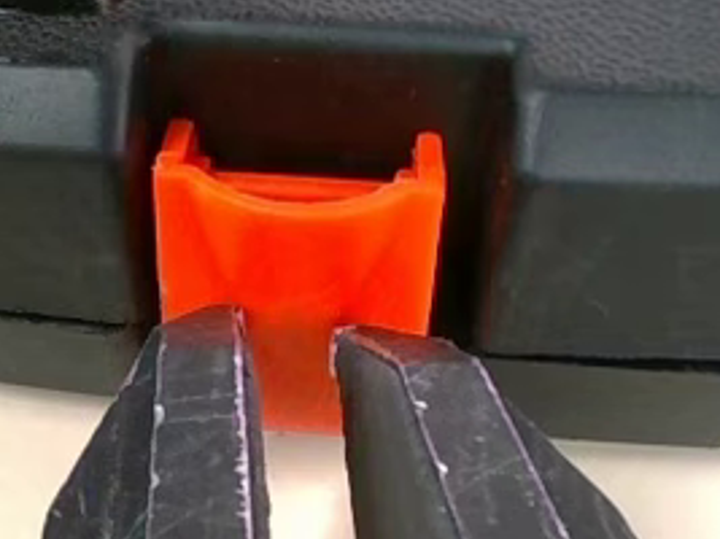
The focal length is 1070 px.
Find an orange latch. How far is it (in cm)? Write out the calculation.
Location: (292, 230)
Endpoints: (158, 273), (438, 285)
Apparent size = √((438 − 158)² + (285 − 273)²) = 280 px
Actual size ≈ 2.7 cm
Distance from the camera = focal length × actual size / apparent size = 1070 × 2.7 / 280 = 10.3 cm
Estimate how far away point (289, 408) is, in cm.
11.4
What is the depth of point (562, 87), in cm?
9.1
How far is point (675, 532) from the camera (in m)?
0.129
